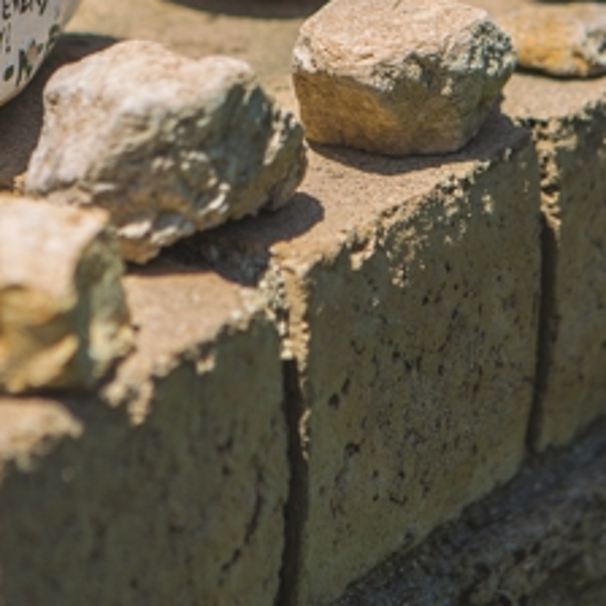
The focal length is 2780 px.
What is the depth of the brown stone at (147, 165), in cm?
71.5
